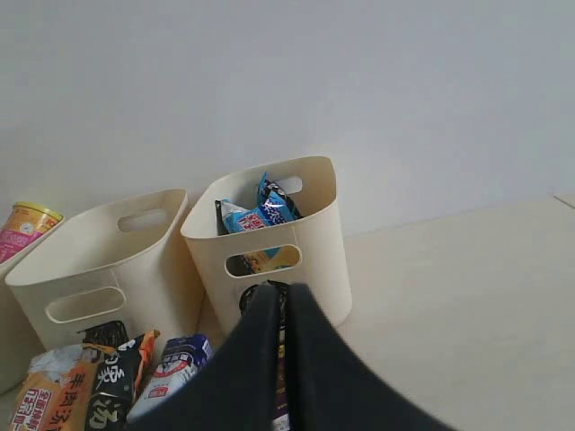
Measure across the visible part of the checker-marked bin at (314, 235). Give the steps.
Physical size ≈ 15.8 cm
Edge pixels: (194, 258), (342, 238)
Size in pixels = √((342 − 194)² + (258 − 238)²) = 149 px
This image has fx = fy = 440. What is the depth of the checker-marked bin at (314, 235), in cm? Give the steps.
Depth = focal length × physical size / size in pixels = 440 × 15.8 / 149 = 46.7 cm
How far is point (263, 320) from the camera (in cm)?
9.4
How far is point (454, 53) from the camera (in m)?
0.591
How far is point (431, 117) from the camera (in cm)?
62.7
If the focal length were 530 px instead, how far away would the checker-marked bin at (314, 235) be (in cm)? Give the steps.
Depth = focal length × physical size / size in pixels = 530 × 15.8 / 149 = 56.2 cm
